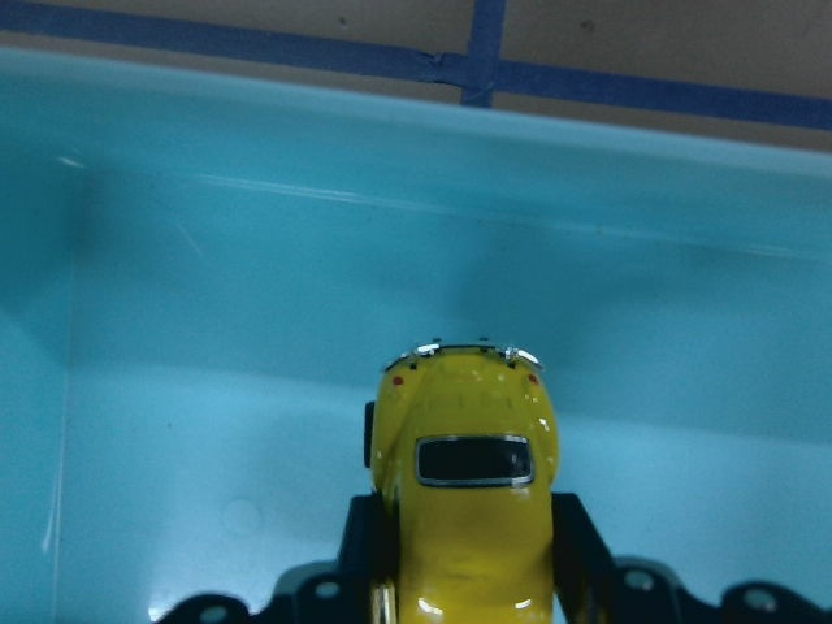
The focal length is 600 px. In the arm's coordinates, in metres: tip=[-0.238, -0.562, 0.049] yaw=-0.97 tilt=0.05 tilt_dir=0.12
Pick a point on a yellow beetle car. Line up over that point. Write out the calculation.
Yellow beetle car: pixel (468, 481)
Spot straight below the gripper: (463, 529)
Error right in the image ≈ -0.001 m
Error up in the image ≈ 0.022 m
Image right, in the arm's axes = (cos(yaw), sin(yaw)) = (cos(-0.97), sin(-0.97)) = (0.565, -0.825)
Image up, in the arm's axes = (-sin(yaw), cos(yaw)) = (0.825, 0.565)
Move = error right × image right + error up × image up = -0.001 × (0.565, -0.825) + 0.022 × (0.825, 0.565) = (0.018, 0.013) m
New position = tip + move = (-0.238, -0.562) + (0.018, 0.013) = (-0.220, -0.549) m
Length of the move = √(0.018² + 0.013²) = 0.022 m
Lined up before moving (within 0.02 m)? 0.022 ≥ 0.02, so no
